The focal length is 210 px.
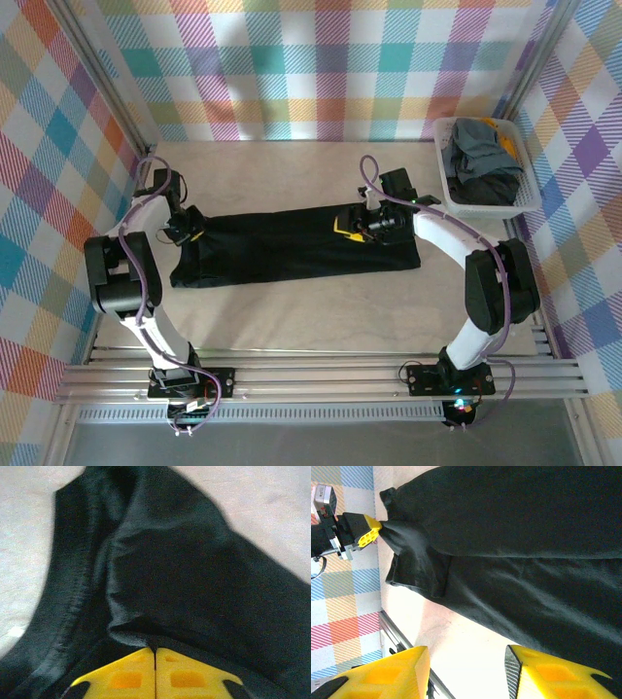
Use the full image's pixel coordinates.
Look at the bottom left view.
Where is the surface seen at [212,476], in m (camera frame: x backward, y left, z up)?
(-0.127, -0.036, 0.066)

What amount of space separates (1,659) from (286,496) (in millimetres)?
218

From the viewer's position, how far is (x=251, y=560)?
0.141m

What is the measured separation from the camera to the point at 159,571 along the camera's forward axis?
0.128m

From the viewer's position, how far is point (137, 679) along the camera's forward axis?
6.9cm

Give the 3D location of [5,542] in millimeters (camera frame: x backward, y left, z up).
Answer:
(-111, 83, 22)

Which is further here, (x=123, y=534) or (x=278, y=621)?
(x=278, y=621)

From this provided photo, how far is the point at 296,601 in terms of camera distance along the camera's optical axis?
15.3 centimetres

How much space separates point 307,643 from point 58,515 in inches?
7.57

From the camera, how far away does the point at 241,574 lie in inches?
5.52

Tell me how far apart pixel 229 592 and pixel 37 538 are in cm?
12.4

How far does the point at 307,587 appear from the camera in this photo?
159mm

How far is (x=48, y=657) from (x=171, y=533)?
106mm

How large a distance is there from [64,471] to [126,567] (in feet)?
0.202

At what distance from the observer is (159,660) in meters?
0.076

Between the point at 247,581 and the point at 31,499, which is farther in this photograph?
the point at 247,581

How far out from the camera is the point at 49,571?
119 millimetres

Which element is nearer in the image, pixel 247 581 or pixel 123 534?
pixel 123 534

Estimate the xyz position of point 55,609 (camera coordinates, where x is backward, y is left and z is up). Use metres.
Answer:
(-0.120, 0.059, -0.016)

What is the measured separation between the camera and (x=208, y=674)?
0.217ft

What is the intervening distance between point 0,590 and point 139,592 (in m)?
0.081
